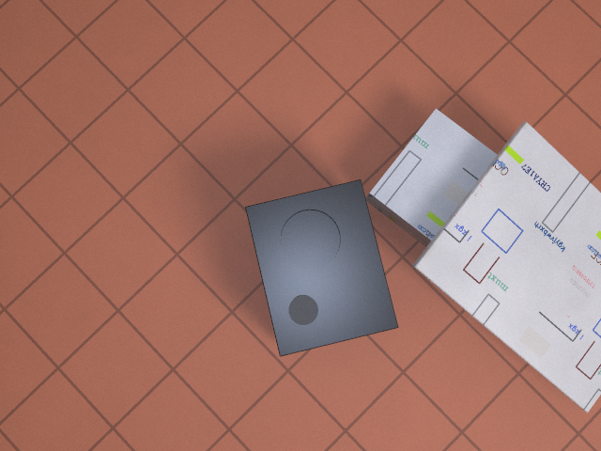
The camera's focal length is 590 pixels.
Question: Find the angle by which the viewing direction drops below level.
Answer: 84°.

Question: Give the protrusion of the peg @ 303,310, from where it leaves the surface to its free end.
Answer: 0.029 m.

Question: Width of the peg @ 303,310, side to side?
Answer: 0.013 m.

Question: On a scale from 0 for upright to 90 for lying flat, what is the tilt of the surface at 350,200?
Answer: 90°.

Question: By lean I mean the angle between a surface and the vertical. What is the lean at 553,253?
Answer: 75°.

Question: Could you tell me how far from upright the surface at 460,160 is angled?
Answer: 90°.

